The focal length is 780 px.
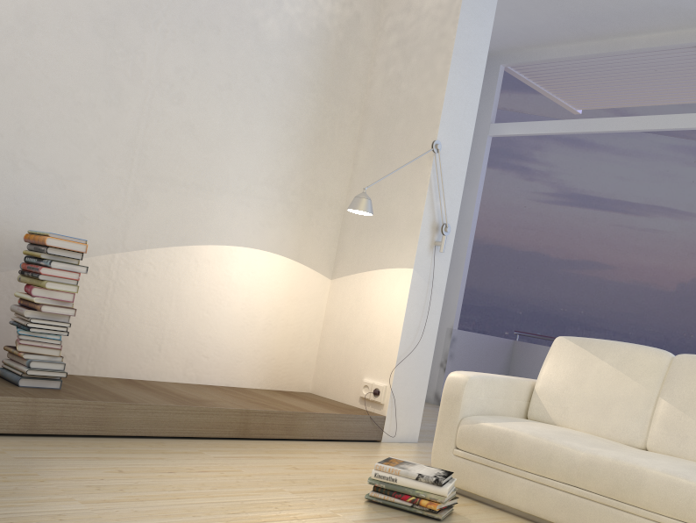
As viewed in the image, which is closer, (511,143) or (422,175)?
(422,175)

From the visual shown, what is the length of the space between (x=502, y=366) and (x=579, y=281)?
3159 millimetres

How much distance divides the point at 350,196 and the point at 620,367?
2.22 m

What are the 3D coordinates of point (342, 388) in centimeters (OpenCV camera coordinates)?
(-4, 83, 506)

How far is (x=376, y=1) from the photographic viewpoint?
540 cm

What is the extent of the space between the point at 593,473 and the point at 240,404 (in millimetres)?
1857

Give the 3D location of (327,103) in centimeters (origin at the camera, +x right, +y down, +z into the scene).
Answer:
(-14, -104, 516)

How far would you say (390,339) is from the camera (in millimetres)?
4848

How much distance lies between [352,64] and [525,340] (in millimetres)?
6658

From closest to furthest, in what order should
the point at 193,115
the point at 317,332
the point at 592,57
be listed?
the point at 193,115, the point at 317,332, the point at 592,57

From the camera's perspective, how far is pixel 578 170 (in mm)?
11089

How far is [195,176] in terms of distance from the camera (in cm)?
450

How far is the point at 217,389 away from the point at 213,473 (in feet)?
4.65

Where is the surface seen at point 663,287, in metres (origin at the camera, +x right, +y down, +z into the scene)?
(4.41, 0.36, 10.86)

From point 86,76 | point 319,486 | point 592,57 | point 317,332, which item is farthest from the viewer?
point 592,57

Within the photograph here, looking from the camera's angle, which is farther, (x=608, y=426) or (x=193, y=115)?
(x=193, y=115)

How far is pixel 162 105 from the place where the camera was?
14.2 ft

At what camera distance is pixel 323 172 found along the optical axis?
5183 mm

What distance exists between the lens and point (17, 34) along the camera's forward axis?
3.75m

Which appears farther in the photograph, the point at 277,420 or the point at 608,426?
the point at 277,420

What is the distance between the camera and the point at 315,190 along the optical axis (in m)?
5.15

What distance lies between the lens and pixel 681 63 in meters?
7.08

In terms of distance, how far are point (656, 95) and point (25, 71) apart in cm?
636
